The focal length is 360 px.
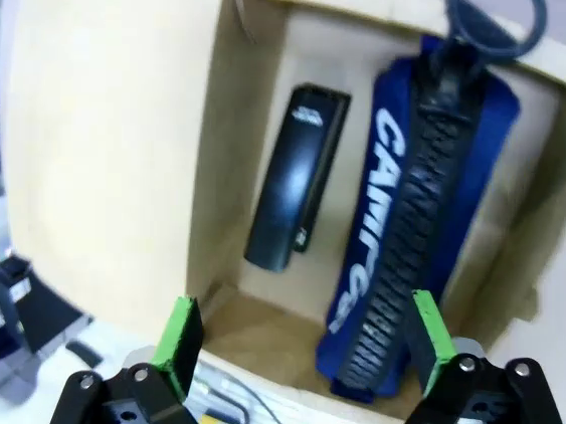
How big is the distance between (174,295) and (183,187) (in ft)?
0.245

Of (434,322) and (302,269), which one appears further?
(302,269)

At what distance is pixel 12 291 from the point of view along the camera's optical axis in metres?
1.485

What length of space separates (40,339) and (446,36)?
2.318 m

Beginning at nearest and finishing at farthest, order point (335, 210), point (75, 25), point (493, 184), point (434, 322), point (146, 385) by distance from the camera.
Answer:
point (146, 385) → point (434, 322) → point (75, 25) → point (493, 184) → point (335, 210)

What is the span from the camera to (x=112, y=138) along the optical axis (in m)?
0.194

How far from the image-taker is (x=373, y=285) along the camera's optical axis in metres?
0.164

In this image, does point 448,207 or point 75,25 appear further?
point 75,25

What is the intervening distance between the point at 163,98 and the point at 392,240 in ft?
0.426

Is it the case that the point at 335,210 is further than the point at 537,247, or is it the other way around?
the point at 335,210

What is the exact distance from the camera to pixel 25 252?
0.274m

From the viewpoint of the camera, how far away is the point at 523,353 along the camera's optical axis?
9.40 inches

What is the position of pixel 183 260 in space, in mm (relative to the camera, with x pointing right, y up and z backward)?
(-58, -28, -207)

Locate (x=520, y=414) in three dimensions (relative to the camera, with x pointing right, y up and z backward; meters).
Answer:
(0.062, -0.053, -0.071)

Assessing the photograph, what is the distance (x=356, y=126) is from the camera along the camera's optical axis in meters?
0.227

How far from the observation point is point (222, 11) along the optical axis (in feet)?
0.491

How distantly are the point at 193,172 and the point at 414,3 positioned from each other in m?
0.130

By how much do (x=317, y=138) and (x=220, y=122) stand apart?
62 mm

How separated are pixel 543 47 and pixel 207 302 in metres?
0.253

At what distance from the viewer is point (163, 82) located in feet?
0.557

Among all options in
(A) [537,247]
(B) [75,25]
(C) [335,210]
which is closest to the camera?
(A) [537,247]

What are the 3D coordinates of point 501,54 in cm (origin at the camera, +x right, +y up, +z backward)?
(8.4, 6.0, -11.4)

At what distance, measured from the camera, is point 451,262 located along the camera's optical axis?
0.535 ft
